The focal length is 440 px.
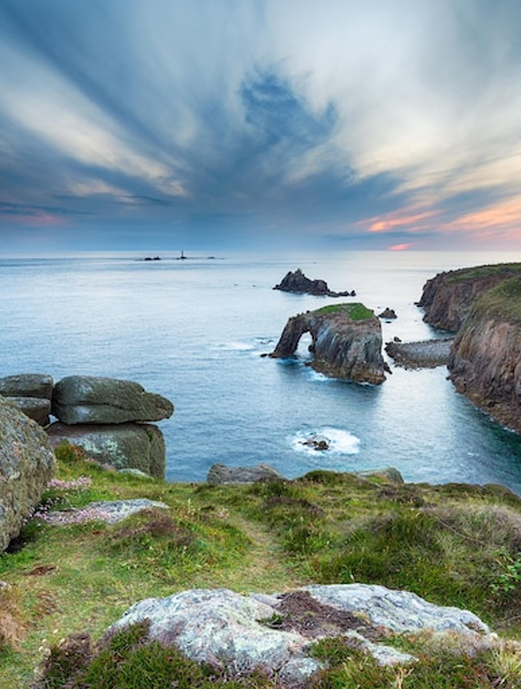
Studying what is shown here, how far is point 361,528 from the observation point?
13019mm

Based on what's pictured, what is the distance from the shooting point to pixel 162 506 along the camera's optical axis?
15.8 meters

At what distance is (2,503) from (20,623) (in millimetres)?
4737

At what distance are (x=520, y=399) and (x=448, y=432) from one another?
14.2 metres

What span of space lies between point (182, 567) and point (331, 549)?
4.44m

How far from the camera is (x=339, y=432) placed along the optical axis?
5882 centimetres

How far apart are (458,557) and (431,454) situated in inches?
1777

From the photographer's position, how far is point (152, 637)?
5.17 m

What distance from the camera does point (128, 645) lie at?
510cm

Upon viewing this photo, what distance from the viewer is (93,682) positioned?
4719 millimetres

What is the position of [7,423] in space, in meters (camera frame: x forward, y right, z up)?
(13.40, -7.62, -2.42)

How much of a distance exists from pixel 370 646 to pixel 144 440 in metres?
27.4

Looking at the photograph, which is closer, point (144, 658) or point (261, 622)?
point (144, 658)

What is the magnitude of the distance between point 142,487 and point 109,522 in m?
8.03

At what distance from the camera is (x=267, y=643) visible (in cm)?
487

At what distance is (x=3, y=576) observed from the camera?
9.93 metres

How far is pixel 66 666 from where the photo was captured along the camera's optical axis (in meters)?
5.20

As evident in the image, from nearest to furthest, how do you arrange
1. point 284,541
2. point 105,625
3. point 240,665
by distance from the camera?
point 240,665, point 105,625, point 284,541

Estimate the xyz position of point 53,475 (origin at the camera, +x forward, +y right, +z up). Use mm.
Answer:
(15393, -7223, -4638)

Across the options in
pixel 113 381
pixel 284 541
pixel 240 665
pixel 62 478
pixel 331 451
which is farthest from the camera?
pixel 331 451

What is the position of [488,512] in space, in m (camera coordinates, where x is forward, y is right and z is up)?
(12.82, 6.85, -5.08)

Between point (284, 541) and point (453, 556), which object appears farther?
point (284, 541)

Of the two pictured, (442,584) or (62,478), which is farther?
(62,478)
